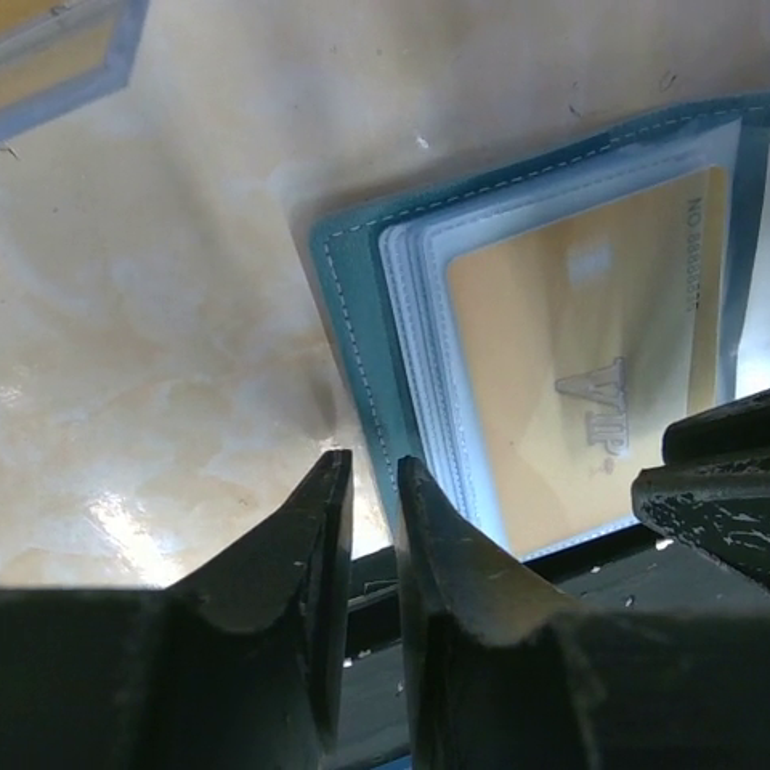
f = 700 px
1. is the gold VIP card located at column 586, row 300 on the left or right of the robot's hand in this shot?
right
2. Given that the gold VIP card located at column 586, row 300 won't move, must the card holder located at column 389, row 244 go left or right to reach it?
right
